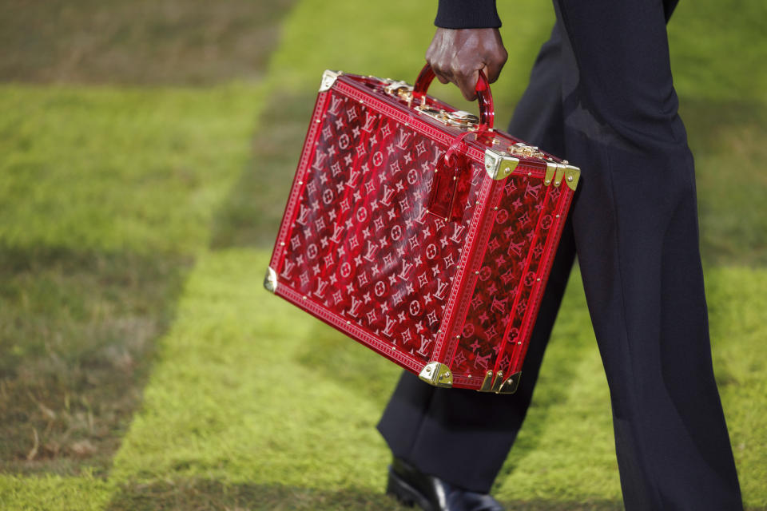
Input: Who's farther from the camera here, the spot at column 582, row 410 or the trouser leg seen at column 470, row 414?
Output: spot at column 582, row 410
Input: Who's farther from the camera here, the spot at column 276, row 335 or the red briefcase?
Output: spot at column 276, row 335
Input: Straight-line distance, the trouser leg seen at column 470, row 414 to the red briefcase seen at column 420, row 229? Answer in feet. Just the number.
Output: 1.1
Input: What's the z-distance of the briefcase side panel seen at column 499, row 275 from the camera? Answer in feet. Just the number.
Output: 5.3
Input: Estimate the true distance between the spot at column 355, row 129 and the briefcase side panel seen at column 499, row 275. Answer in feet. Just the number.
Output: 0.9
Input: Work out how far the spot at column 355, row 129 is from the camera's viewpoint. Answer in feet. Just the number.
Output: 5.7
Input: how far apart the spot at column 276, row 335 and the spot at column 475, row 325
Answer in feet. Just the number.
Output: 2.8
